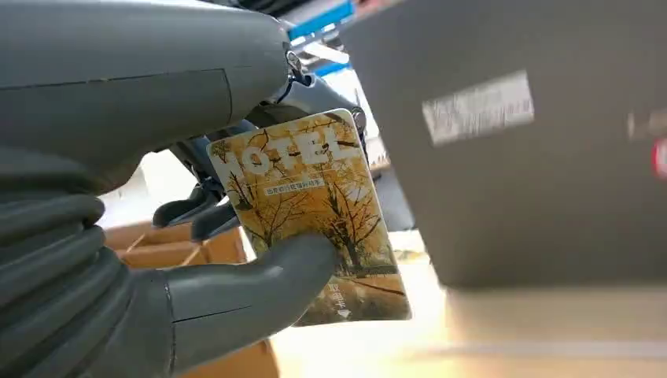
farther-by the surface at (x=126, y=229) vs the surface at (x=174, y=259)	72 mm.
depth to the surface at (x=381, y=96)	230 mm.
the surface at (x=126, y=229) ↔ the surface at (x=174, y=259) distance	108 mm.
